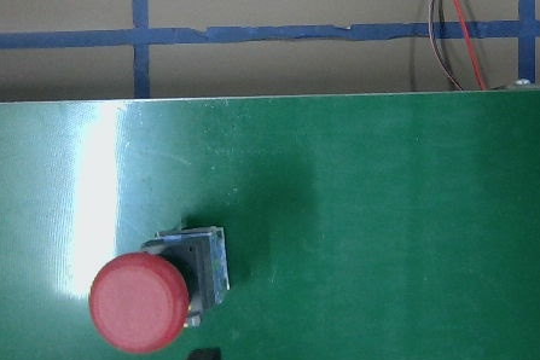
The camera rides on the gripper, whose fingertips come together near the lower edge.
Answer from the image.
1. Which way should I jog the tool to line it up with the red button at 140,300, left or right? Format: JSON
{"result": "left"}
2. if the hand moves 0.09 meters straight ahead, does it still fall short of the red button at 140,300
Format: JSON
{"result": false}
